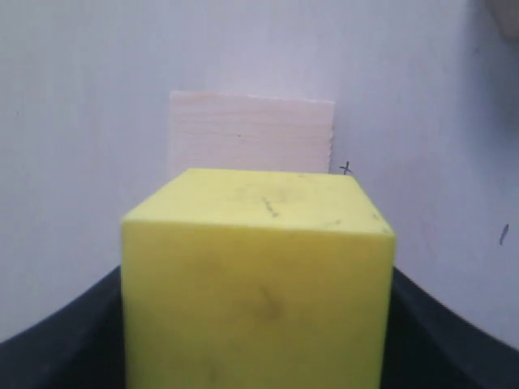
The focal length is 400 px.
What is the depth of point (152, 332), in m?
0.093
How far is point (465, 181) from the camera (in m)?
0.251
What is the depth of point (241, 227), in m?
0.086
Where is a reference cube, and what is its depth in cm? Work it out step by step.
Location: (258, 284)
Edge pixels: (122, 279), (391, 279)
Apparent size = 391 - 122 = 269 px
True size ≈ 6.0 cm
Distance = focal length × true size / apparent size = 400 × 6.0 / 269 = 8.9 cm
